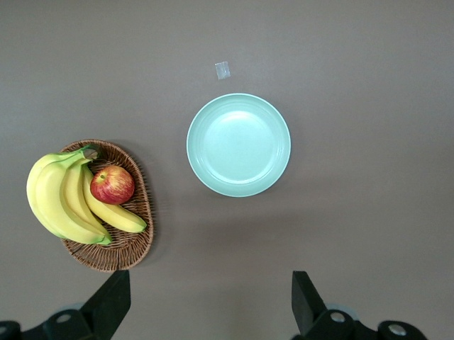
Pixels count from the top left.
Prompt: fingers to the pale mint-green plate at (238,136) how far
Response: 0.398 m

